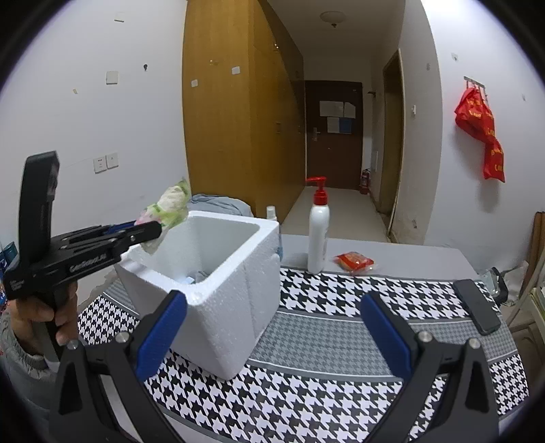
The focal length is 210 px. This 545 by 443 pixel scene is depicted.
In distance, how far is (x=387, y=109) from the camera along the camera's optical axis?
203.4 centimetres

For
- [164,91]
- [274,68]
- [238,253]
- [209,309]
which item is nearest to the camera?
[209,309]

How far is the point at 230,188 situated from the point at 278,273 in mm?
1360

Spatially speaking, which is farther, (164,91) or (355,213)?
(355,213)

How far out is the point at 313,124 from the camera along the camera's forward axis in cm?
341.1

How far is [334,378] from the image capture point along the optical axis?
0.225 m

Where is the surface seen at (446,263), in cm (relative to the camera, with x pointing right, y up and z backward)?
(47.2, -8.7, -41.6)

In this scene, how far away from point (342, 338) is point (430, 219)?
1.276 m

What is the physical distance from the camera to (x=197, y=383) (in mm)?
221

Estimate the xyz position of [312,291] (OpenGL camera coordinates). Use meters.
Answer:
(0.078, -0.116, -0.392)

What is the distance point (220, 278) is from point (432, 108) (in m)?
1.603

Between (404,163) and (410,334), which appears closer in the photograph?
(410,334)

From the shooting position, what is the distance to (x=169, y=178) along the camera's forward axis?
4.602ft

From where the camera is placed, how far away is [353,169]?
3.564 m

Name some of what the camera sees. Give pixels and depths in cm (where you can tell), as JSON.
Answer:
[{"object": "tissue pack", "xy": [168, 204], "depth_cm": 21.1}, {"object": "black phone", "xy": [477, 310]}, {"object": "foam box", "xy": [217, 307], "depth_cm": 17.4}, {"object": "white pump bottle", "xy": [318, 235], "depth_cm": 39.9}, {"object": "red snack packet", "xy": [354, 262], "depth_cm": 43.0}]

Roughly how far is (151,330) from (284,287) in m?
0.349

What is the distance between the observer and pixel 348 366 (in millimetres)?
239

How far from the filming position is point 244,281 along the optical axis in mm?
217
